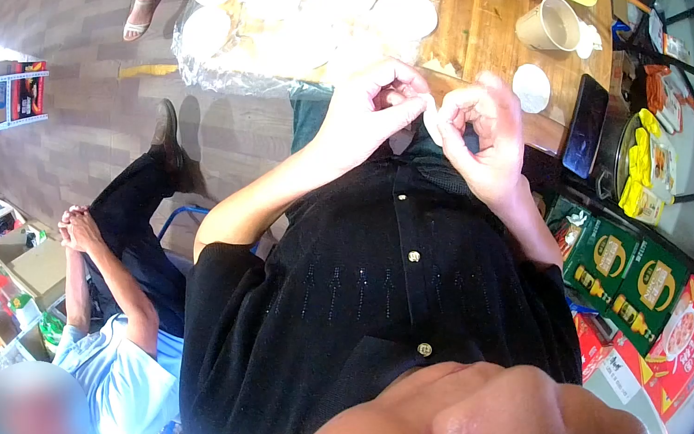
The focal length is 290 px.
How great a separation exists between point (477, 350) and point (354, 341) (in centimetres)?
10.0

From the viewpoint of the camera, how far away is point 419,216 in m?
0.308

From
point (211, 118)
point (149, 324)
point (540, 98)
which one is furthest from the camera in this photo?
point (211, 118)

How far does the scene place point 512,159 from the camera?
206 millimetres

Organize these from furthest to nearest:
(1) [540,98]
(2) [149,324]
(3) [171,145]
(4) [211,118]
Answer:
(4) [211,118]
(3) [171,145]
(2) [149,324]
(1) [540,98]

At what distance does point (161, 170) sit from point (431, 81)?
3.010 feet

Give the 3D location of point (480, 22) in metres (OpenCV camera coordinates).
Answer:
(0.196, -0.266, 0.299)

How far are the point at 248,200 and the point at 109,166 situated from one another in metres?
1.367

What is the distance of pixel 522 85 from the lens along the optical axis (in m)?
0.323

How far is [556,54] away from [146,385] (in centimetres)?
96.3

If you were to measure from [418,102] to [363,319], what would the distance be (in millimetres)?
189

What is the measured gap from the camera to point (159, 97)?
970mm

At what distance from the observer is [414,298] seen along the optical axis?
23.0 centimetres

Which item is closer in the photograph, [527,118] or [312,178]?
[312,178]

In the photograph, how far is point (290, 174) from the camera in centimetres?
28.7

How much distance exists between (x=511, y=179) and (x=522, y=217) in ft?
0.242

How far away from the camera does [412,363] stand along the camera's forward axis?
181mm

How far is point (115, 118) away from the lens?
0.995m

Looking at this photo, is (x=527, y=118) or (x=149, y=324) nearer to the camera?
(x=527, y=118)

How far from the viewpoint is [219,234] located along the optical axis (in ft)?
1.103

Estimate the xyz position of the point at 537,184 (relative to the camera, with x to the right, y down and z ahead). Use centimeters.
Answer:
(70.4, -10.8, 87.6)

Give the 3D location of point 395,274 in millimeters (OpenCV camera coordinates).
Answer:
(44, 51, 250)
